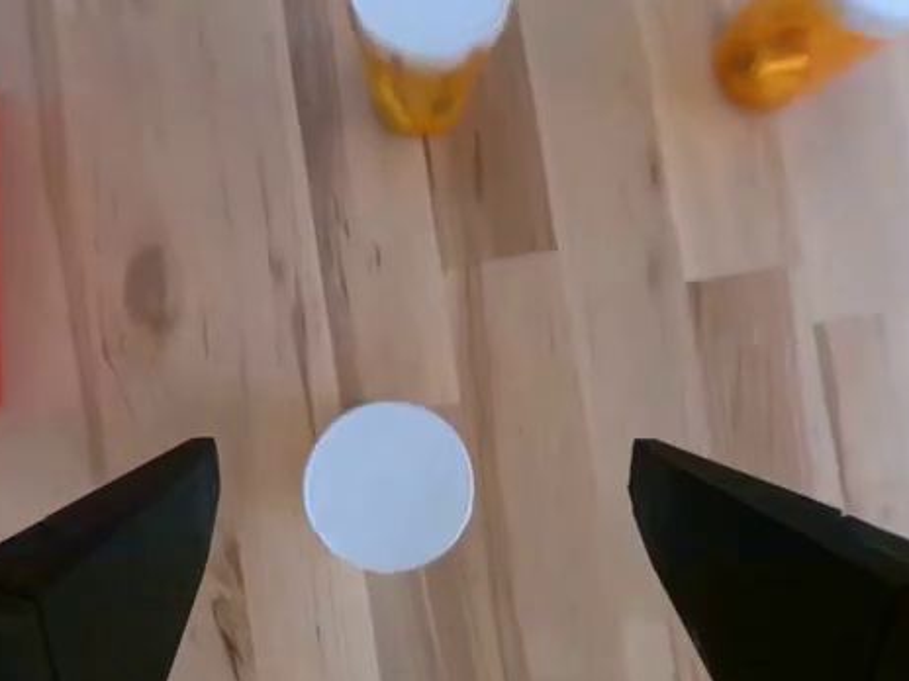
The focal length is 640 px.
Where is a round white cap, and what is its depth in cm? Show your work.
Pixel: (390, 482)
Opposite edges: (304, 488), (473, 488)
Span in pixels = 473 − 304 = 169 px
Physical span ≈ 4.4 cm
Distance from the camera = focal length × physical span ÷ span in pixels = 640 × 4.4 ÷ 169 = 16.7 cm
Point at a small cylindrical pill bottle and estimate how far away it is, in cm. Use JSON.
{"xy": [796, 40], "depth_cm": 19.8}
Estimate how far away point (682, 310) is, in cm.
23.2
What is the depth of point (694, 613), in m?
0.089
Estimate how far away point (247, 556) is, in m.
0.230
